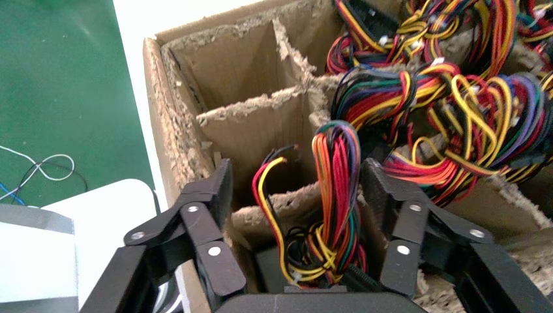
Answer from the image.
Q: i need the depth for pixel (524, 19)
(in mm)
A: about 257 mm
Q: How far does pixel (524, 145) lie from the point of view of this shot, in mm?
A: about 193 mm
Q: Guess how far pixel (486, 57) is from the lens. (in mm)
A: about 266 mm
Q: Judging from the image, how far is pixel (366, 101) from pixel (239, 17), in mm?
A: about 155 mm
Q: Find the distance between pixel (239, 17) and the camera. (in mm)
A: about 273 mm
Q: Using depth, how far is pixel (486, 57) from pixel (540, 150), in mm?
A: about 112 mm
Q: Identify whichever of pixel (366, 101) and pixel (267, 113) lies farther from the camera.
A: pixel (267, 113)
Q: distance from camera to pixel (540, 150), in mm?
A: about 200 mm
